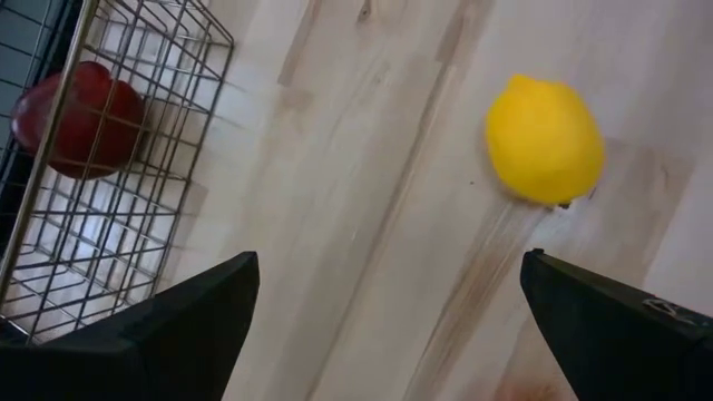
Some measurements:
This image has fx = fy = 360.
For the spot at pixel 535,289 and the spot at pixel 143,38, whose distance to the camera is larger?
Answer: The more distant is the spot at pixel 143,38.
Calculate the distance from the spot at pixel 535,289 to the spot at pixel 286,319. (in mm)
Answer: Roughly 191 mm in a straight line.
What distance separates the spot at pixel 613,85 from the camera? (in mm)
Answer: It's roughly 202 mm from the lens.
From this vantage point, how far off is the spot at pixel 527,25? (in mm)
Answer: It's about 219 mm away.
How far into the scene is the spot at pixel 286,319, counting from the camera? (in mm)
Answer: Approximately 252 mm.
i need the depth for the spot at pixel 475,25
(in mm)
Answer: Roughly 230 mm from the viewpoint.
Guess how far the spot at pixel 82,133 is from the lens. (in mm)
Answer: The spot at pixel 82,133 sits about 260 mm away.
